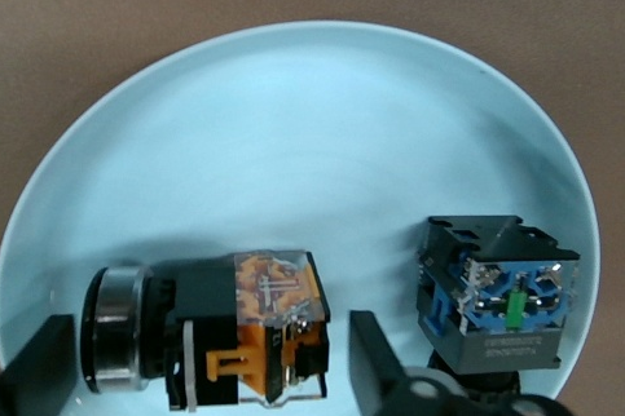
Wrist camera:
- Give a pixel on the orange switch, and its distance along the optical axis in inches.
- (210,332), 5.1 inches
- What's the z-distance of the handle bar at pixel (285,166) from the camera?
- not in view
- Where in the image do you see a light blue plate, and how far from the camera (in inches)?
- (268,119), 5.8 inches
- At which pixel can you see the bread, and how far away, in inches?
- not visible
